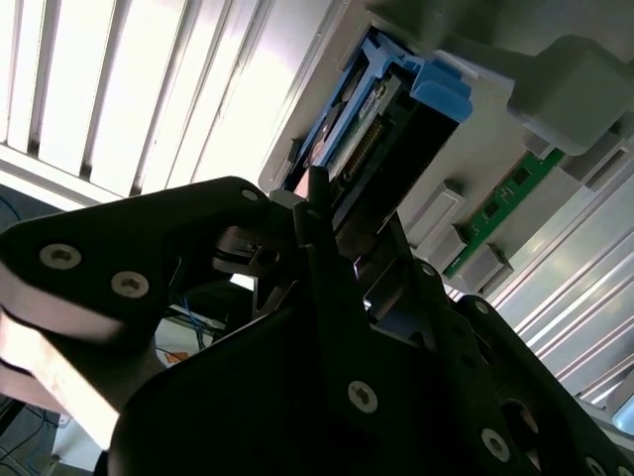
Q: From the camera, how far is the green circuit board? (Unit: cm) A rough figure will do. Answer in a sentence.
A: It's roughly 26 centimetres from the lens.
